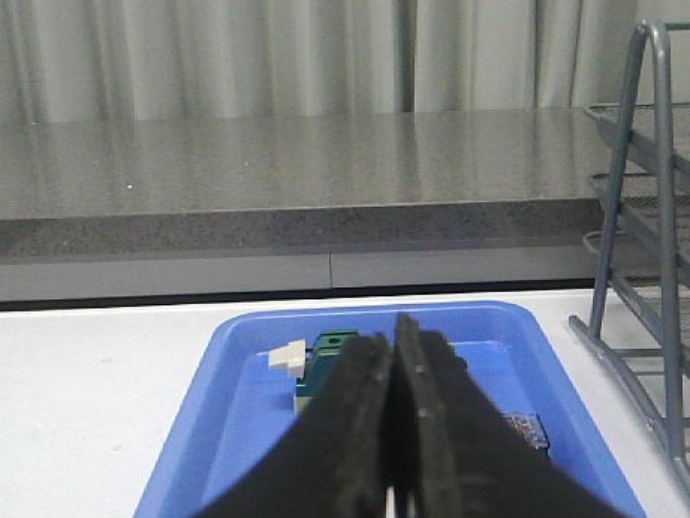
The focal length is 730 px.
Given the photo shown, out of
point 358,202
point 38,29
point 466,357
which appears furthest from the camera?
point 38,29

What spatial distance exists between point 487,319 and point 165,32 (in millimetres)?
866

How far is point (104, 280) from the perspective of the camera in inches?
29.15

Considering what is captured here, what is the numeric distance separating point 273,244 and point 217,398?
0.718 feet

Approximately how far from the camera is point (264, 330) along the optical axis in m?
0.623

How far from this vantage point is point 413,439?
97mm

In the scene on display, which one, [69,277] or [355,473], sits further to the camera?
[69,277]

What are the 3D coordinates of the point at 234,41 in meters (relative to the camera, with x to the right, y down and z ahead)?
(-0.184, -0.363, 1.219)

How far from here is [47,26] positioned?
120.8 centimetres

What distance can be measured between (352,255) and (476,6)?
0.648 meters

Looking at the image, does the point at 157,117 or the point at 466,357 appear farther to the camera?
the point at 157,117

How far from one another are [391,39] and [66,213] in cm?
67.6

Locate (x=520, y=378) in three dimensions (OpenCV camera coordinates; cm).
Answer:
(13.3, 9.0, 55.7)

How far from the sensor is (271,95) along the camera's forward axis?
4.220ft

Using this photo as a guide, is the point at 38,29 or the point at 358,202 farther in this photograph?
the point at 38,29

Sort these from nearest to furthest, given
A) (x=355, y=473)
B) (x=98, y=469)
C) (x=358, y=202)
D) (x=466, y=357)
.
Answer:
(x=355, y=473) < (x=98, y=469) < (x=466, y=357) < (x=358, y=202)

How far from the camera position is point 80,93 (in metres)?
1.267

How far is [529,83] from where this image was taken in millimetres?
1233

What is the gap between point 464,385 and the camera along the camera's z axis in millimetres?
98

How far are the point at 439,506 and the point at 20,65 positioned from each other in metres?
1.363

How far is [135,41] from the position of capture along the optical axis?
121.6 cm

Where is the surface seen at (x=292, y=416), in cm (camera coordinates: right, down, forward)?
(-3.6, 11.1, 53.0)
